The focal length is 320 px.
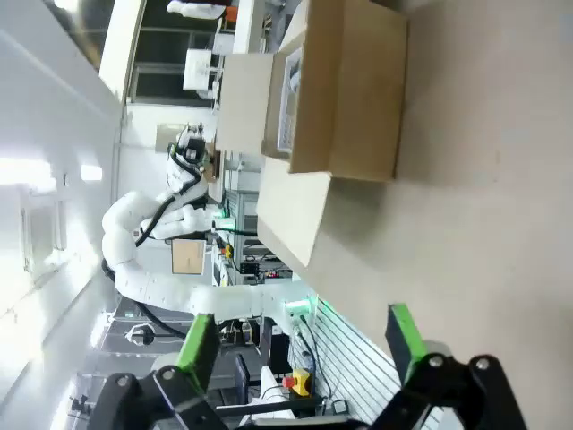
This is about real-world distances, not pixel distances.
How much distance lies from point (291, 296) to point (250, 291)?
0.435 feet

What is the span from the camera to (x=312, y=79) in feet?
1.193

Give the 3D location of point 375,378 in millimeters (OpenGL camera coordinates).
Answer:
(203, -359, -668)

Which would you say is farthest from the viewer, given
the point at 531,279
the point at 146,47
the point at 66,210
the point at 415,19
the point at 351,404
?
the point at 146,47

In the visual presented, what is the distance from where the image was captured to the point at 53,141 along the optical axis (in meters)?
2.378

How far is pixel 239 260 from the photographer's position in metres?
2.413

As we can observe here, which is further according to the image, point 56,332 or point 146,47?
point 146,47

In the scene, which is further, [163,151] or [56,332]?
[163,151]

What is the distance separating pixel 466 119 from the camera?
307 millimetres

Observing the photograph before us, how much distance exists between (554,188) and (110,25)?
5567 millimetres

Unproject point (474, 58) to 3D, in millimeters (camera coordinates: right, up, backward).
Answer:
(207, 181, -284)

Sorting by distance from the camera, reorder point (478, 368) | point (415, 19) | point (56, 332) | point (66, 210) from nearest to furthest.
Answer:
1. point (478, 368)
2. point (415, 19)
3. point (56, 332)
4. point (66, 210)

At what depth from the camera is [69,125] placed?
2.675 meters

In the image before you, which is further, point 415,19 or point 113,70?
point 113,70

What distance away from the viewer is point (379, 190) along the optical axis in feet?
1.560

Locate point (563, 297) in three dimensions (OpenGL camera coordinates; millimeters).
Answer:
(230, -63, -193)

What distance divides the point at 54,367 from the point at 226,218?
7.099 ft

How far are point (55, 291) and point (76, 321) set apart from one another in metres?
0.546

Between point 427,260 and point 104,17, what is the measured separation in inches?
215.95

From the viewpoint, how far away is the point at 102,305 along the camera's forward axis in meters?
3.610

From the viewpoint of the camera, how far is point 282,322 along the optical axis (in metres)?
1.017

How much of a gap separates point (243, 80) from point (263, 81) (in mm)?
54

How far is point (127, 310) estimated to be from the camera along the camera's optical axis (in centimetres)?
395.3
